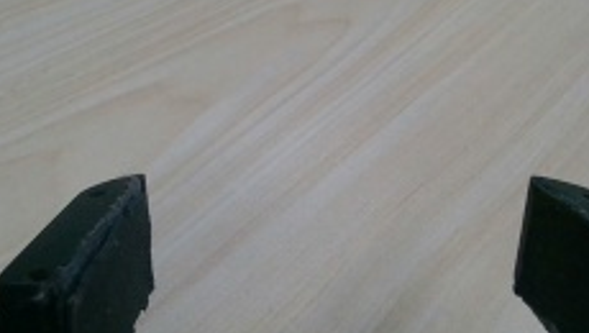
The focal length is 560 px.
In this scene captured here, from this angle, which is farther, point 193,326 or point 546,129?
point 546,129

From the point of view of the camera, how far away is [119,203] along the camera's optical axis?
8.6 cm

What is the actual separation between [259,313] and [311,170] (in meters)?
0.055

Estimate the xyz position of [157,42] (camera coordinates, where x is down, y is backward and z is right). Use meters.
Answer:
(-0.048, -0.217, -0.053)

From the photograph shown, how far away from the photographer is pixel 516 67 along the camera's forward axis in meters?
0.240

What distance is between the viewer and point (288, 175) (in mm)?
185

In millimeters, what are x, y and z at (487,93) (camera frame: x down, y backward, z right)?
(-30, -227, 78)

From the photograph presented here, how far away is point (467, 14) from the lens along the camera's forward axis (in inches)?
10.25

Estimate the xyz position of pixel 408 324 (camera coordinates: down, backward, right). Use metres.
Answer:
(0.045, -0.157, 0.032)

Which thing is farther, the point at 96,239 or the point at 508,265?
the point at 508,265

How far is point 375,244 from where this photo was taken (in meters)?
0.173

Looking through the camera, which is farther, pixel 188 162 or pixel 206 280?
pixel 188 162

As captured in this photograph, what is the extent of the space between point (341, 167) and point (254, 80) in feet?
0.164

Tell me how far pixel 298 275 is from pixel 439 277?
43 mm

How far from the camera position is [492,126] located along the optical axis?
21.4cm

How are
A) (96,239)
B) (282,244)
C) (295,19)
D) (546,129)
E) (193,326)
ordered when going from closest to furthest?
(96,239), (193,326), (282,244), (546,129), (295,19)

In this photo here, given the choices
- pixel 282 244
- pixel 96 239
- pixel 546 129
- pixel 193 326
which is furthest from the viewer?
pixel 546 129

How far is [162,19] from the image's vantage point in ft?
0.743

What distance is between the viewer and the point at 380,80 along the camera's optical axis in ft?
0.728

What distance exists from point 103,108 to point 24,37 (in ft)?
0.160

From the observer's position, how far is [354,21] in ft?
0.800

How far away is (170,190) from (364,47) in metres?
0.107

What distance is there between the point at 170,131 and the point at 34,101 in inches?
1.88
